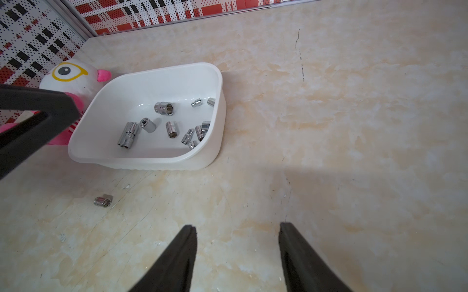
Along the viewing direction, how far away is the slim chrome socket at pixel (187, 137)?
=> around 28.9 centimetres
Would you say the slim chrome socket at pixel (187, 137) is left or right of the gripper?
=> left
